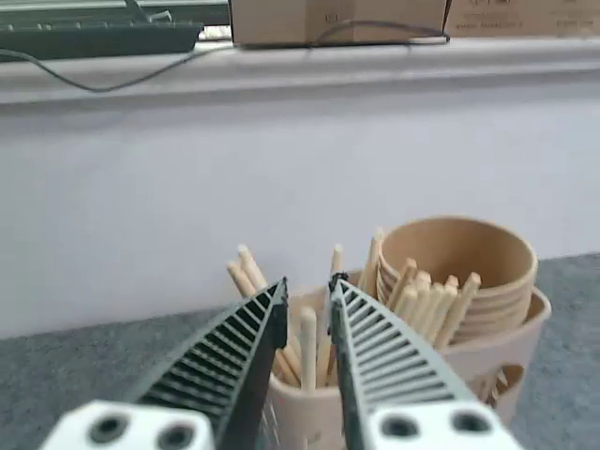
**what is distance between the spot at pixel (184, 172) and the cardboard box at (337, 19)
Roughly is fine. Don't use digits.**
Eight inches

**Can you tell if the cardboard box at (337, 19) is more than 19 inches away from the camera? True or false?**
False

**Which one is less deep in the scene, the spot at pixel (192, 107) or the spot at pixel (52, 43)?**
The spot at pixel (52, 43)

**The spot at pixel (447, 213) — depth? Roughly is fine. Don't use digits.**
Nineteen inches

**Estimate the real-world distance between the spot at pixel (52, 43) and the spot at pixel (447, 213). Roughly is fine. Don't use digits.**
Sixteen inches

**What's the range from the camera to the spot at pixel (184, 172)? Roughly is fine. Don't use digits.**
Sixteen inches

